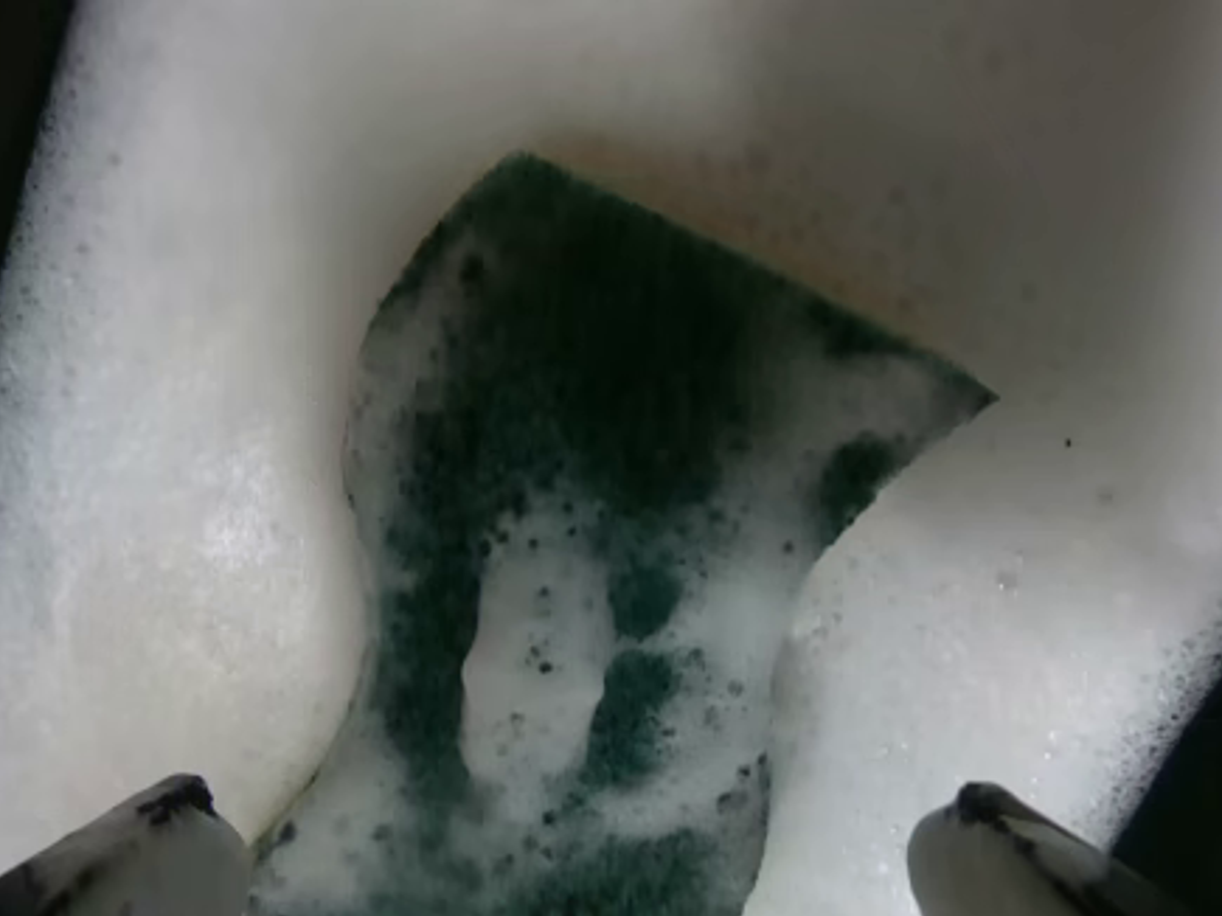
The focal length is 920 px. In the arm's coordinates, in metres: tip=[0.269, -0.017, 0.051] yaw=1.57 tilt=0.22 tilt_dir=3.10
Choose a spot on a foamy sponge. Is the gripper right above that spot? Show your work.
Foamy sponge: at (574, 647)
Spot straight below the gripper: (570, 726)
Offset right in the picture ≈ 0.001 m
Offset up in the picture ≈ 0.011 m
Picture right, in the arm's axes = (cos(yaw), sin(yaw)) = (cos(1.57), sin(1.57)) = (0.001, 1.000)
Picture up, in the arm's axes = (-sin(yaw), cos(yaw)) = (-1.000, 0.001)
Move = offset right * picture right + offset up * picture up = 0.001 * (0.001, 1.000) + 0.011 * (-1.000, 0.001) = (-0.011, 0.001) m
Goal = tip + move = (0.269, -0.017) + (-0.011, 0.001) = (0.258, -0.016) m
Length of the move = sqrt((-0.011)^2 + 0.001^2) = 0.011 m
Lined up (within 0.02 m)? 0.011 < 0.02, so yes
